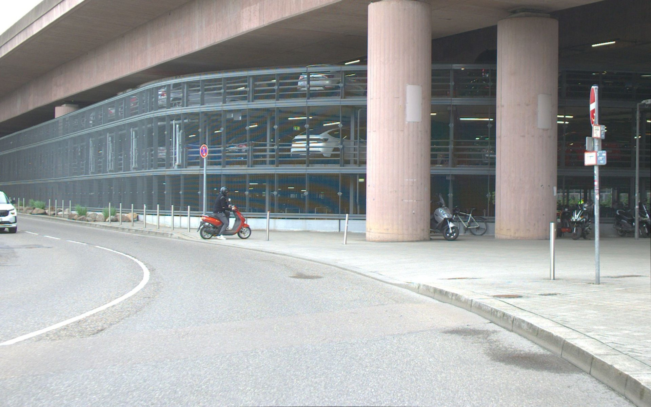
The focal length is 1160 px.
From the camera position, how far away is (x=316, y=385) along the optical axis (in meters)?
9.13

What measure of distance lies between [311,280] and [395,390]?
12326mm

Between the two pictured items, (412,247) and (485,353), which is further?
(412,247)

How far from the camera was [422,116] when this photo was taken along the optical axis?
35526mm

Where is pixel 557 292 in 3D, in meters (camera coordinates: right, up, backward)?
(3.29, -1.30, -16.30)

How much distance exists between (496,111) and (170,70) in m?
18.8

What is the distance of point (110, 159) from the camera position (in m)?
62.9

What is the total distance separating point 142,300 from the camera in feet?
54.1

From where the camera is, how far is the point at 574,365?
34.0ft

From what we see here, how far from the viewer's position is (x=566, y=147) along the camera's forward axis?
43.6 metres

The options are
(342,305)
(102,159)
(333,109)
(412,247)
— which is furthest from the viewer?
(102,159)

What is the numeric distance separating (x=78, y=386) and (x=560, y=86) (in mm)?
30768

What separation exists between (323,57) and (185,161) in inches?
303

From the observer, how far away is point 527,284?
59.2 ft

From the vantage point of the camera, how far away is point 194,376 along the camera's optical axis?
9312mm

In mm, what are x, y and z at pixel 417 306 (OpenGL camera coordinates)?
(1285, -1450, -15860)

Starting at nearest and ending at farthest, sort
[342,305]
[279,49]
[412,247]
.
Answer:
1. [342,305]
2. [412,247]
3. [279,49]

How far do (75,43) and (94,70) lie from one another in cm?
467

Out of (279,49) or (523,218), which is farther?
(279,49)

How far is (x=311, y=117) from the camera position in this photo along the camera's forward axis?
51703 millimetres

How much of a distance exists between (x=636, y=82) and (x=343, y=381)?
3726 cm

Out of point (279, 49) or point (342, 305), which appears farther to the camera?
point (279, 49)

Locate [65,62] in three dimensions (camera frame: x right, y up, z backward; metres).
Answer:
(-17.23, 9.05, -77.54)
